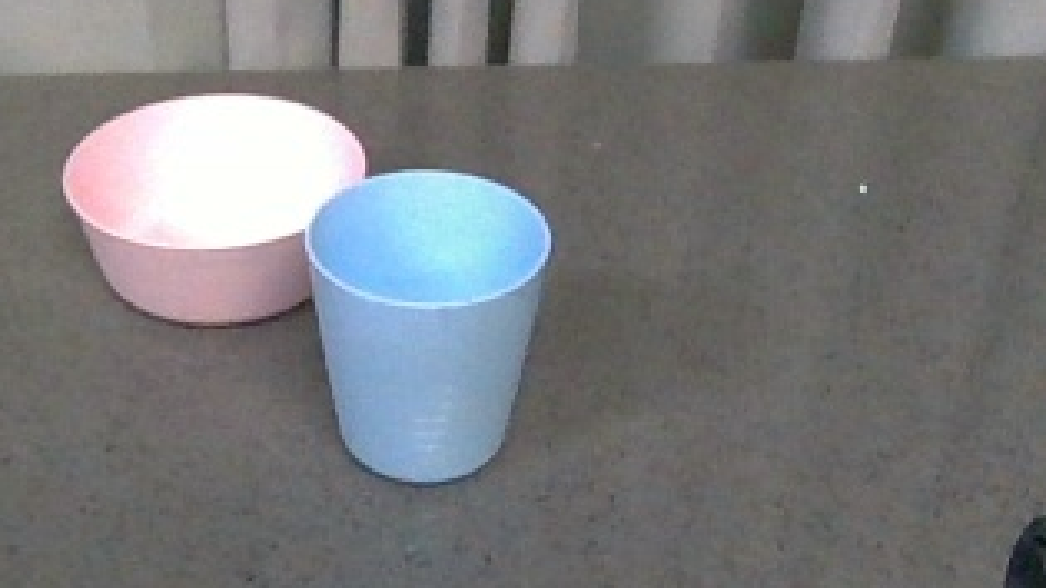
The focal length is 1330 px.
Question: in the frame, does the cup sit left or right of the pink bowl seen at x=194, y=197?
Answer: right

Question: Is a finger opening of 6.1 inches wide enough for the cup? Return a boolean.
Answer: true

